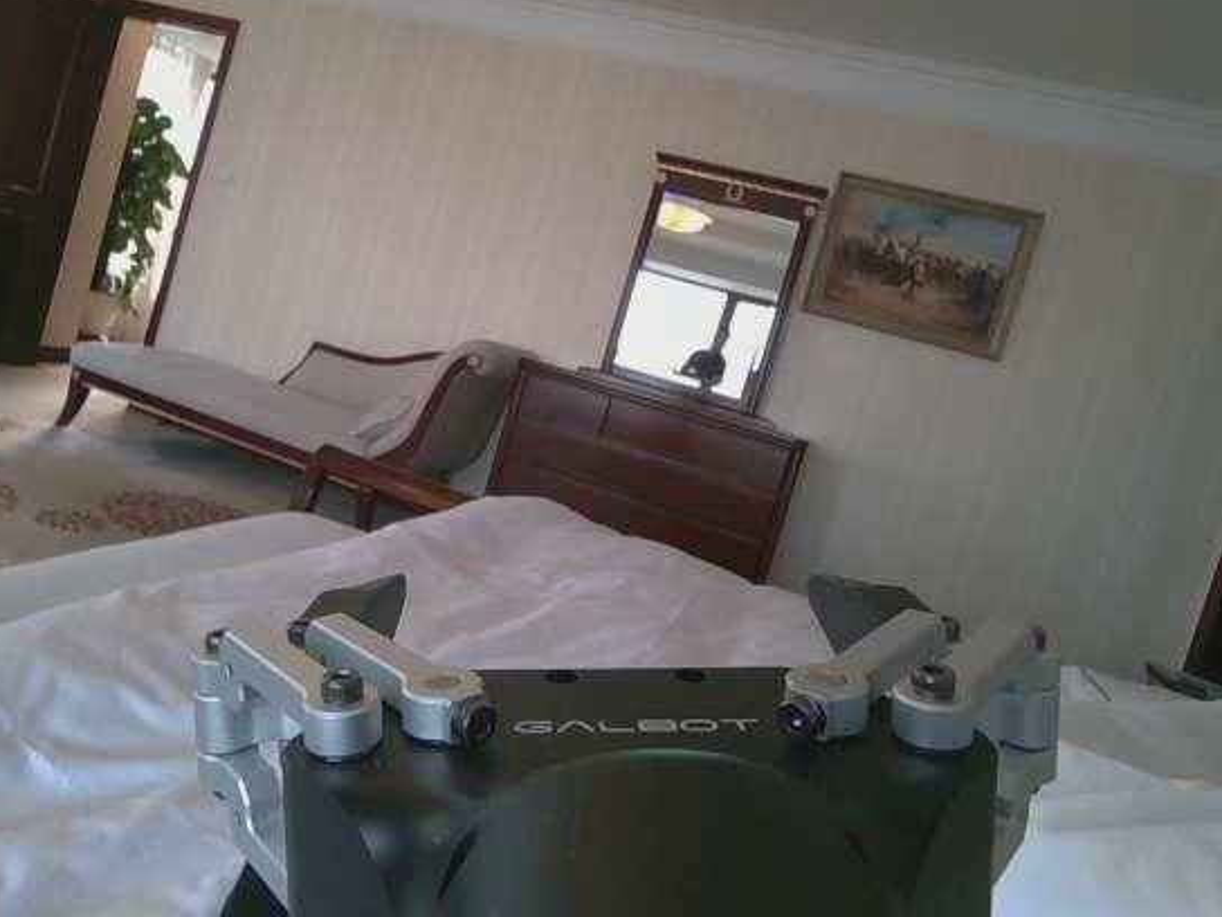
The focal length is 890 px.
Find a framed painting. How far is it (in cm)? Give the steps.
Position in the image: (922, 266)
Opposite edges: (822, 238), (1020, 288)
Apparent size = √((1020 − 822)² + (288 − 238)²) = 204 px
Real size ≈ 78.3 cm
Depth = focal length × real size / apparent size = 890 × 78.3 / 204 = 341.6 cm
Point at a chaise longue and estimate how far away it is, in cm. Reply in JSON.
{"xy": [243, 398], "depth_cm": 366.3}
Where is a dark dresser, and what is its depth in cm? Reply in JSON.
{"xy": [645, 477], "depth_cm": 335.2}
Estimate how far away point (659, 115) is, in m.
3.843
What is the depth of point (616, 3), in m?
3.850
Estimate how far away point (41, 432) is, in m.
3.578
